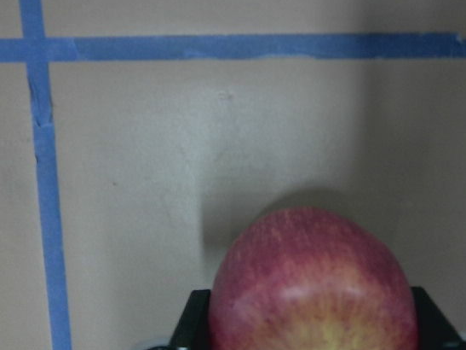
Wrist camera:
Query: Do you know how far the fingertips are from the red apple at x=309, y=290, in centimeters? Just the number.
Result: 5
